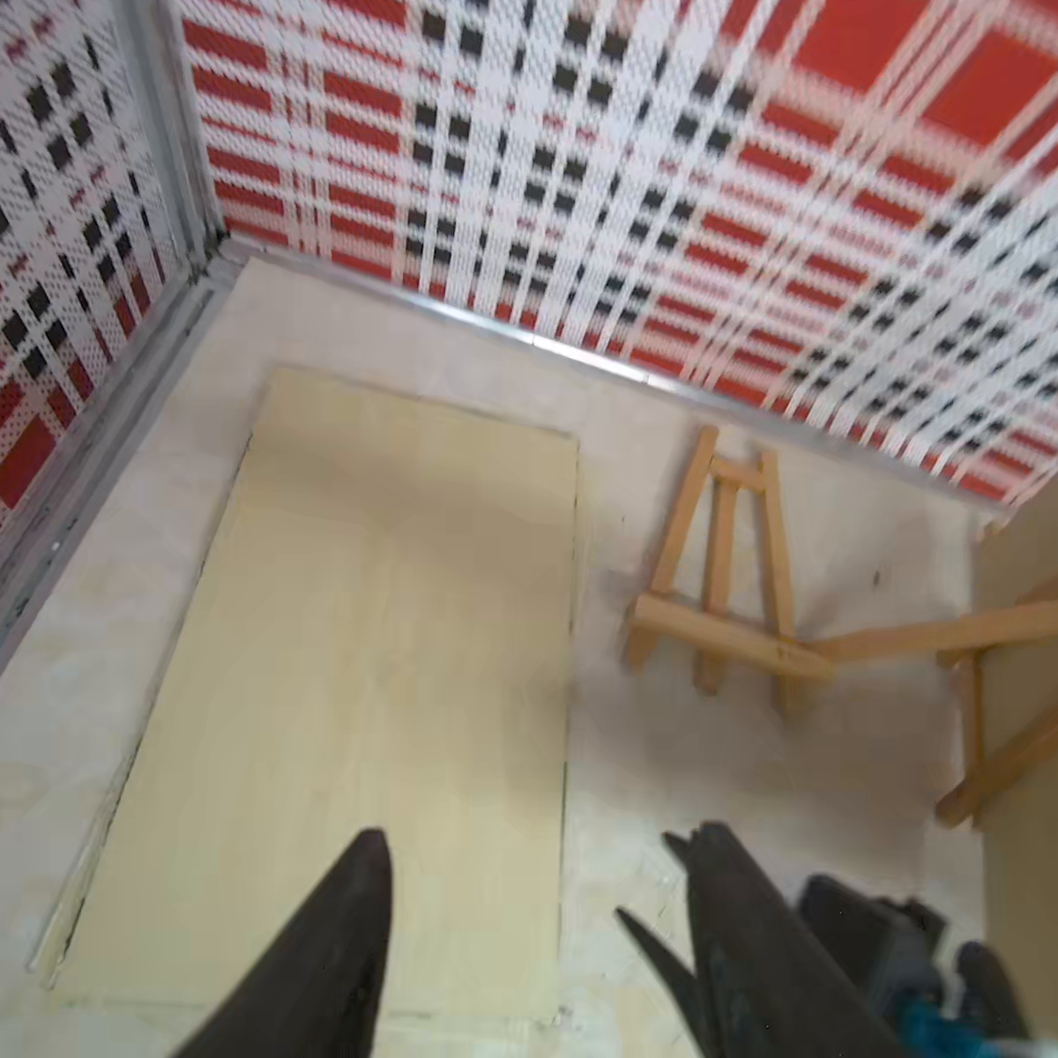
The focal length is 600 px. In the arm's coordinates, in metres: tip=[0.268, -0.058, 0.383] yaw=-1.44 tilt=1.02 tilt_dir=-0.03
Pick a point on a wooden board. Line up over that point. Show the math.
Wooden board: pixel (368, 685)
Where the gripper would land: (404, 889)
Gap right in the image ≈ -0.042 m
Gap up in the image ≈ 0.128 m
Image right, in the arm's axes = (cos(yaw), sin(yaw)) = (cos(-1.44), sin(-1.44)) = (0.130, -0.991)
Image up, in the arm's axes = (-sin(yaw), cos(yaw)) = (0.991, 0.130)
Move = gap right × image right + gap up × image up = -0.042 × (0.130, -0.991) + 0.128 × (0.991, 0.130) = (0.121, 0.058) m
Target = tip + move = (0.268, -0.058) + (0.121, 0.058) = (0.389, 0.000) m
Length of the move = √(0.121² + 0.058²) = 0.134 m
Lined up before the move (within 0.02 m)? 0.134 ≥ 0.02, so no
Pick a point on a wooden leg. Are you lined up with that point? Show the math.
Wooden leg: pixel (638, 648)
Where the gripper would land: (404, 889)
Gap right in the image ≈ 0.185 m
Gap up in the image ≈ 0.174 m
Image right, in the arm's axes = (cos(yaw), sin(yaw)) = (cos(-1.44), sin(-1.44)) = (0.130, -0.991)
Image up, in the arm's axes = (-sin(yaw), cos(yaw)) = (0.991, 0.130)
Move = gap right × image right + gap up × image up = 0.185 × (0.130, -0.991) + 0.174 × (0.991, 0.130) = (0.196, -0.161) m
Target = tip + move = (0.268, -0.058) + (0.196, -0.161) = (0.464, -0.219) m
Length of the move = √(0.196² + (-0.161)²) = 0.254 m
Lined up (within 0.02 m)? 0.254 ≥ 0.02, so no
